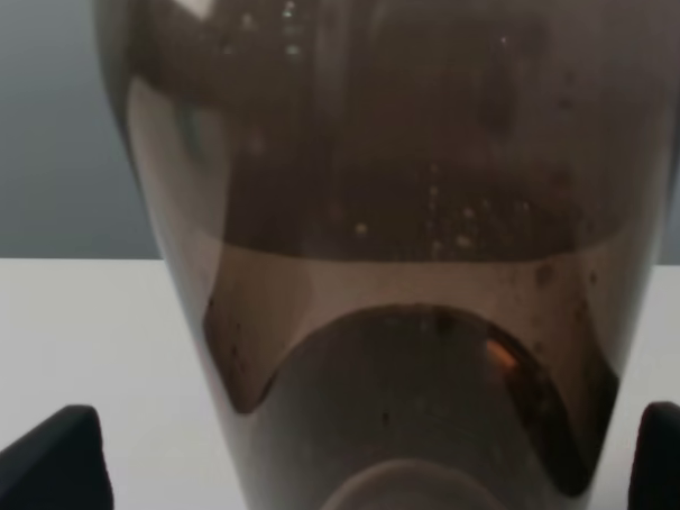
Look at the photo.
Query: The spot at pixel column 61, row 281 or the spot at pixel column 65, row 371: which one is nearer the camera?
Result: the spot at pixel column 65, row 371
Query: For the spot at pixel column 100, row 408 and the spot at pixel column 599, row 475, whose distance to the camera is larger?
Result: the spot at pixel column 100, row 408
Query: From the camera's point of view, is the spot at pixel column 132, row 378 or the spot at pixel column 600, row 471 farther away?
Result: the spot at pixel column 132, row 378
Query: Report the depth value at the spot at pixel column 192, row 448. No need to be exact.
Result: about 23 centimeters
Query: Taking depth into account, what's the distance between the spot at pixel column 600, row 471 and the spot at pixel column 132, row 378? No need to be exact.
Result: about 17 centimeters
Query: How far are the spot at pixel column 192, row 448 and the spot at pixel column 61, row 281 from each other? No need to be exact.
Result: about 12 centimeters
